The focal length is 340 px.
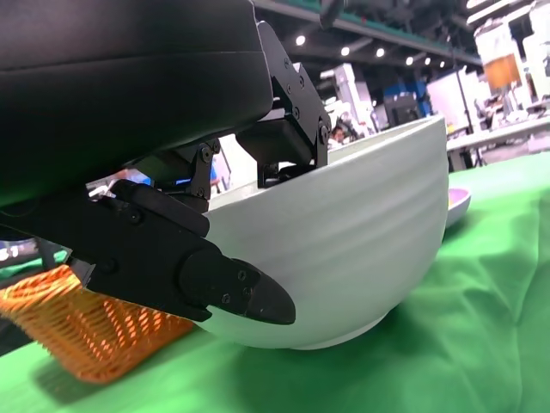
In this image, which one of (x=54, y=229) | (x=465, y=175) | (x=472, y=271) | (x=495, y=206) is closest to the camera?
(x=54, y=229)

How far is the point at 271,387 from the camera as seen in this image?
0.182 metres

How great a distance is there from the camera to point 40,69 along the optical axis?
1.89 inches

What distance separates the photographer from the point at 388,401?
0.142 metres

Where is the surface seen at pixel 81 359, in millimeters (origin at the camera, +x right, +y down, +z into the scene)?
(-151, 114, 252)

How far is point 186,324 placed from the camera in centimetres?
31.0

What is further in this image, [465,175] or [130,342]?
[465,175]

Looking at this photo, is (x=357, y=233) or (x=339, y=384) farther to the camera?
(x=339, y=384)

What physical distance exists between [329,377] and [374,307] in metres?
0.069

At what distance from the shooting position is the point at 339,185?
10.2 centimetres

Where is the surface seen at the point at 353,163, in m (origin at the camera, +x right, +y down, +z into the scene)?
(0.022, -0.013, 0.102)

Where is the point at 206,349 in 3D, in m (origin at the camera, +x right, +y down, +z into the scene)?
(-0.057, 0.110, 0.260)

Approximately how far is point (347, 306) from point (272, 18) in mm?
4868

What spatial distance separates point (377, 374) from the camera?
0.531 ft

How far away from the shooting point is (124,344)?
0.851 ft

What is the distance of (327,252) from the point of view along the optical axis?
0.108 m

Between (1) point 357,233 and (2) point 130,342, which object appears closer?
(1) point 357,233

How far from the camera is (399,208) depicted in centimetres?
11.3

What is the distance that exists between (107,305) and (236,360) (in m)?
0.107

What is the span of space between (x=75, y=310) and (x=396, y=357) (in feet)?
0.695

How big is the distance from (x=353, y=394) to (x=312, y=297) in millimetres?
72

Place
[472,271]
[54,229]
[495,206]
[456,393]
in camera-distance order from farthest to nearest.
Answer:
[495,206], [472,271], [456,393], [54,229]

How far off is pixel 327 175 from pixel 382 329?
0.139m
